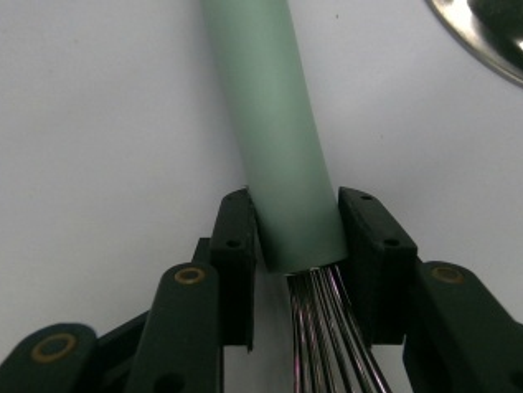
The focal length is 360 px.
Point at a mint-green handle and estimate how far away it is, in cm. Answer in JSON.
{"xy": [249, 25], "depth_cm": 8.3}
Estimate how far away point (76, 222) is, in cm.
11.1
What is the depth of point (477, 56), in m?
0.13
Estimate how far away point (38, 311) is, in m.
0.11
